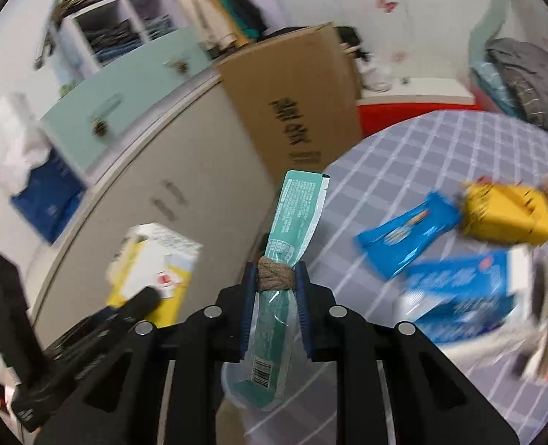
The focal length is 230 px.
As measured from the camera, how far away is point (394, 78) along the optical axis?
1.020 meters

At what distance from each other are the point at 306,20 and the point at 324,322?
4.847 ft

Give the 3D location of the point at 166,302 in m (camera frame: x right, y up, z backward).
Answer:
(-0.086, -0.065, -0.159)

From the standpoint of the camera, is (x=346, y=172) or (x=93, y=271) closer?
(x=346, y=172)

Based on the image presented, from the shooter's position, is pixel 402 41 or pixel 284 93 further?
pixel 402 41

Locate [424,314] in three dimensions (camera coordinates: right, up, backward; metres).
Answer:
(0.104, -0.065, -0.123)

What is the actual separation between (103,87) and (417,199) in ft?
2.718

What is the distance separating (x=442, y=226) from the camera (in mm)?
151

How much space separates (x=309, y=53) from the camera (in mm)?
578

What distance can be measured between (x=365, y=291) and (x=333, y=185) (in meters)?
0.127

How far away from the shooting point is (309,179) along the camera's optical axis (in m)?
0.149

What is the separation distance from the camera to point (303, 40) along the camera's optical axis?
0.539 m

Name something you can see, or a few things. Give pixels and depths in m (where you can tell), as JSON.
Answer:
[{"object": "yellow packet", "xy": [503, 217]}, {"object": "blue wrapper", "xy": [403, 239], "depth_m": 0.165}, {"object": "blue pack", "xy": [462, 294], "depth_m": 0.112}, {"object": "long teal wrapper", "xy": [296, 213], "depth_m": 0.138}]

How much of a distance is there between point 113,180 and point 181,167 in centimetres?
24.5

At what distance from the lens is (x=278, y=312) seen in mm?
111

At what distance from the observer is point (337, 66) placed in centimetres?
63.9

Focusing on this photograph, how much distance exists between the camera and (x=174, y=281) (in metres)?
0.173
